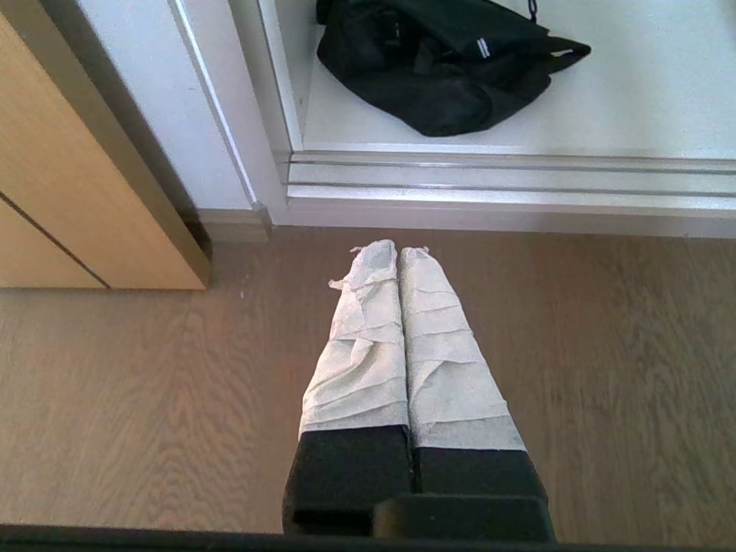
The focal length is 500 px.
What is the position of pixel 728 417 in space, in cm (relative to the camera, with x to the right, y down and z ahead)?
(49.5, 19.5, 69.6)

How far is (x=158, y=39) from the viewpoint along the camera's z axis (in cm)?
47.5

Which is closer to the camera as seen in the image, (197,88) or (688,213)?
(197,88)

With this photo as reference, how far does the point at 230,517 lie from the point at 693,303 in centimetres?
74.2

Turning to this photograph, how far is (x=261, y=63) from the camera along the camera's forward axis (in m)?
0.60

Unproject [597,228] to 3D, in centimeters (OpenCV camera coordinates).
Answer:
(36.4, -7.5, 80.4)

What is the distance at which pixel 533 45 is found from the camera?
81.9cm

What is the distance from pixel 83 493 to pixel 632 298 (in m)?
0.85

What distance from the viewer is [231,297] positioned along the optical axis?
78.1 centimetres

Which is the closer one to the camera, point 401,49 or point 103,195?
point 103,195

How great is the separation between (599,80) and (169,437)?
89.1cm

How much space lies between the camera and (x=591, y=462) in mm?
670

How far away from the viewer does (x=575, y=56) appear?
840 mm

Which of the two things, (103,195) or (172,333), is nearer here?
(103,195)

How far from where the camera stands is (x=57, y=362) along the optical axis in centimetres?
74.2

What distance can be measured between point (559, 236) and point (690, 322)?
225mm

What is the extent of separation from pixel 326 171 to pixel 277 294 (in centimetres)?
21.1

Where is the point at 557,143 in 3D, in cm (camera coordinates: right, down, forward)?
(30.0, -20.9, 80.3)

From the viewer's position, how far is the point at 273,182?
0.72 metres

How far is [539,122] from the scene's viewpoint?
82.1 cm

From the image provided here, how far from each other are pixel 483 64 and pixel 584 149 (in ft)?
0.69
